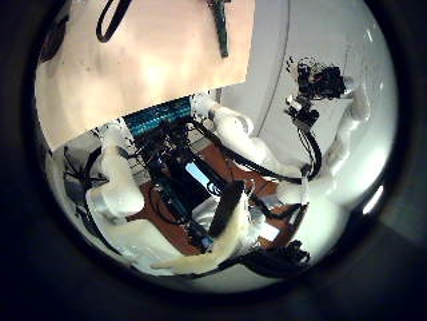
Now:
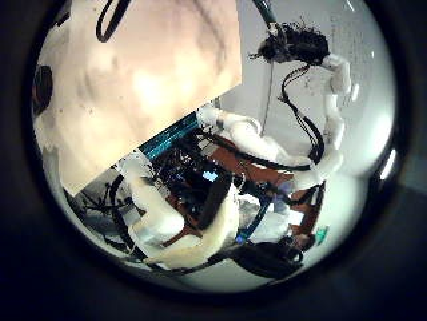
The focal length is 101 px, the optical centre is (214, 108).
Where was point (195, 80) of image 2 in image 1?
[196, 66]
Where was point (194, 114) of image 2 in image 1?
[188, 100]
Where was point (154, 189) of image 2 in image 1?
[124, 161]
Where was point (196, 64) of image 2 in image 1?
[200, 51]
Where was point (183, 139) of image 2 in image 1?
[171, 124]
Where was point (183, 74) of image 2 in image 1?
[185, 56]
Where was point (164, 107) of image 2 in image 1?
[158, 84]
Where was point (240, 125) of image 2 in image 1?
[230, 119]
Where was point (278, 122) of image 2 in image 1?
[273, 132]
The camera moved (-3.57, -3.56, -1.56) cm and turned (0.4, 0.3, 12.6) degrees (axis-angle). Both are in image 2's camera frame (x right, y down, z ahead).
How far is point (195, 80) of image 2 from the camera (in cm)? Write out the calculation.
Same point in image 1: (196, 66)
Lens distortion: small
Without the rotation = (196, 66) rotated by (-0.4, -0.3, -12.6) degrees = (187, 72)
Parallax in x = 187 - 195 = -8 px, too small to triangulate
Depth ≈ 42.9 cm
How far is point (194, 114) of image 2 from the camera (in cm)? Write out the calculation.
Same point in image 1: (188, 100)
Lens distortion: small
Without the rotation = (188, 100) rotated by (-0.4, -0.3, -12.6) degrees = (186, 107)
Parallax in x = 186 - 194 = -8 px, too small to triangulate
Depth ≈ 52.6 cm
